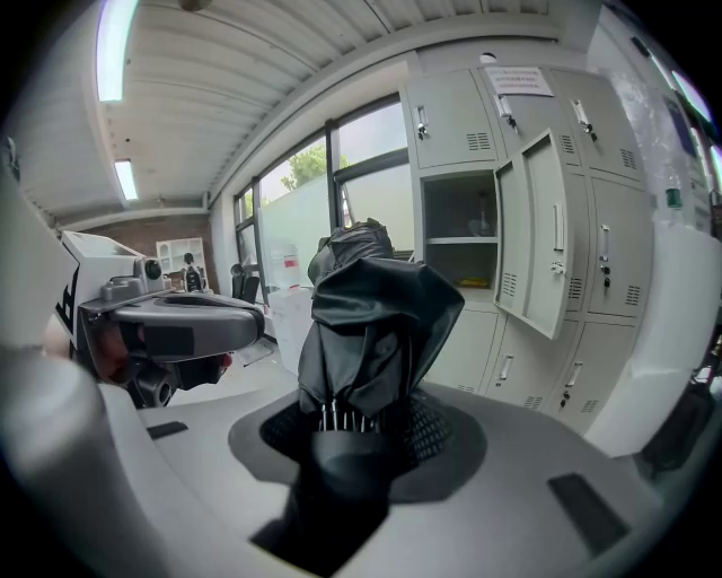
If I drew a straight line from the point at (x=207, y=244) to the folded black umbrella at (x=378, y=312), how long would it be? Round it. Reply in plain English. The distance is about 4.8 m.
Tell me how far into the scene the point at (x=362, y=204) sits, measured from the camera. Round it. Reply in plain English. Roughly 1.5 m.
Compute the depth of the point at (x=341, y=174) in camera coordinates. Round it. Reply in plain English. Looks like 1.5 m.
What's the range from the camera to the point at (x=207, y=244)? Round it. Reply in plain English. It's 3.1 m away.
